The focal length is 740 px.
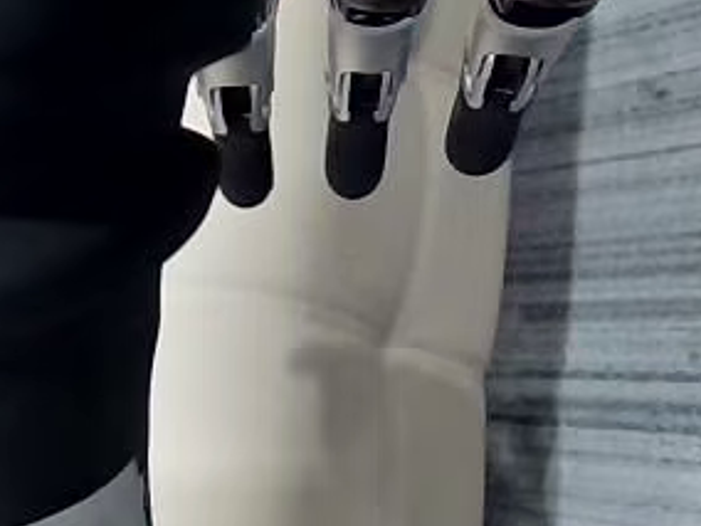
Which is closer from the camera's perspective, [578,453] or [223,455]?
[223,455]

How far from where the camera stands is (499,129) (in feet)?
0.58

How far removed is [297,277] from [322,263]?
0.03 meters

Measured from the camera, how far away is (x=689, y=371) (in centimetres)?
63.8

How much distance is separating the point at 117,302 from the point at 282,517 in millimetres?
377

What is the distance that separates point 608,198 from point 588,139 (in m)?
0.06

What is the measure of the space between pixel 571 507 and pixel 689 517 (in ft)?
0.29

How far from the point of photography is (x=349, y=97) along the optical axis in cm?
17.6

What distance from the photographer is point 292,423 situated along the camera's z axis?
0.42m

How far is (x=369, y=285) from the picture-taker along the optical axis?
0.51 metres

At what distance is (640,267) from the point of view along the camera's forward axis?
67.6cm

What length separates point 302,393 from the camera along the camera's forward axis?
43.2cm

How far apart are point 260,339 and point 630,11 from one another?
20.46 inches

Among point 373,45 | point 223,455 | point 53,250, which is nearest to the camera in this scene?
point 53,250

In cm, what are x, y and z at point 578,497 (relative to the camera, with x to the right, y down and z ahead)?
(19.3, 20.1, 65.1)

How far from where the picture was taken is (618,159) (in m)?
0.71

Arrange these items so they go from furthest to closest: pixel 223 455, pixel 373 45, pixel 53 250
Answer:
1. pixel 223 455
2. pixel 373 45
3. pixel 53 250

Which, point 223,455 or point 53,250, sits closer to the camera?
point 53,250

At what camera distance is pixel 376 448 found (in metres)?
0.49

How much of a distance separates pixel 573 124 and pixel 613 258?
0.14m

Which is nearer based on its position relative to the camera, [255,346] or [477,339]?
[255,346]

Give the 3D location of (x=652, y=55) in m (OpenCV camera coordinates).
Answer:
(0.260, -0.179, 0.720)

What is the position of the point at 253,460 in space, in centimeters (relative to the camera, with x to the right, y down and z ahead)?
(-5.3, 10.8, 39.5)
